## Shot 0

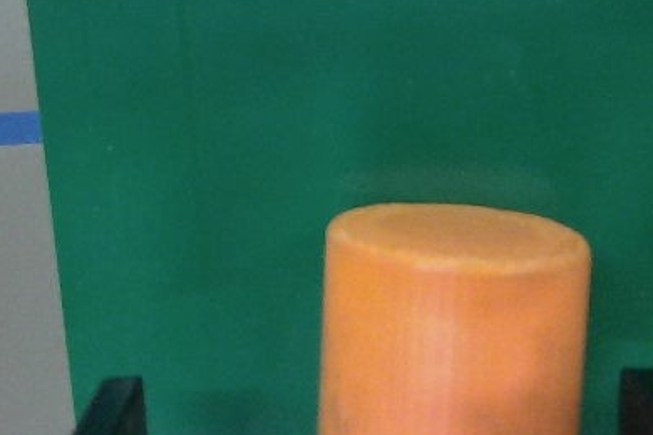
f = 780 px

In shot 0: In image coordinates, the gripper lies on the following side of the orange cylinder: left.
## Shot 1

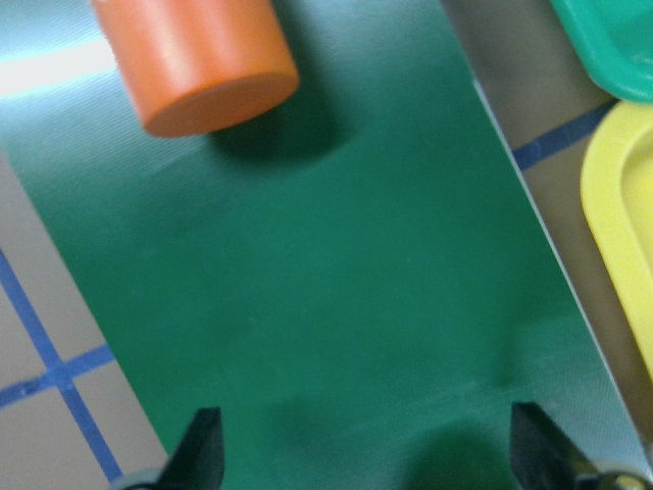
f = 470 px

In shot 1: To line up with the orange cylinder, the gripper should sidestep left.
